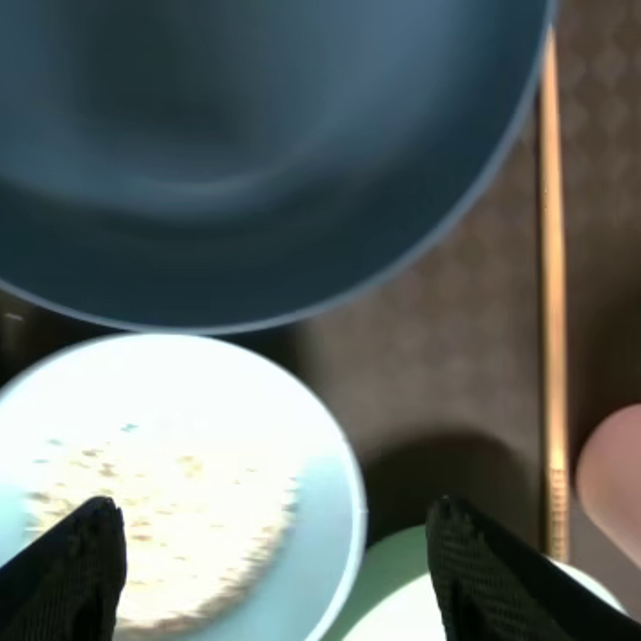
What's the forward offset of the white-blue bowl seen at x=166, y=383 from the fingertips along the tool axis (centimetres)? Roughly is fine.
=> Something like 10 centimetres.
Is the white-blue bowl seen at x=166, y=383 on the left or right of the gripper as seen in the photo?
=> For the white-blue bowl seen at x=166, y=383, it's left.
